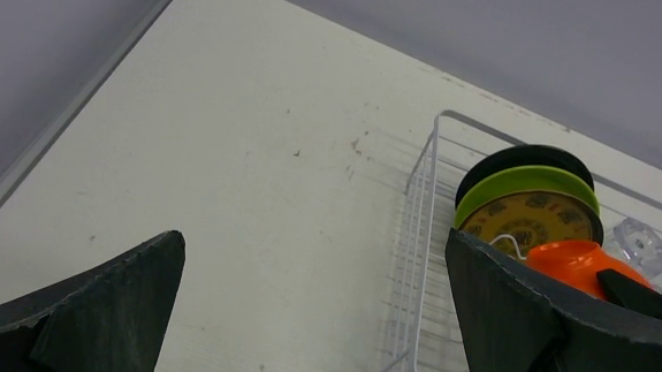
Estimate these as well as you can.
1. A crop window starts centred on the image; to bring it closer to the black-backed plate at x=529, y=154, should it slide left or right?
right
2. Starting from the middle of the photo, should the arm slide left or right to avoid the black-backed plate at x=529, y=154?
left
3. If you faced the camera, which of your ears, right or left, would be farther from the green plate at x=526, y=177?
right
